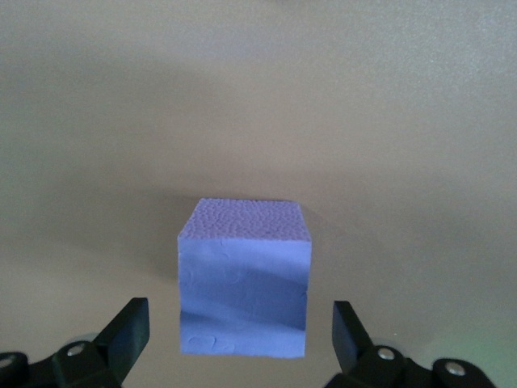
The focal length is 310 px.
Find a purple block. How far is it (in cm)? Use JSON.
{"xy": [244, 279], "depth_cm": 13.7}
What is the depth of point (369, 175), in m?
0.179
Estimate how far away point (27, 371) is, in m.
0.099
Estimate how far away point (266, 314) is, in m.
0.142
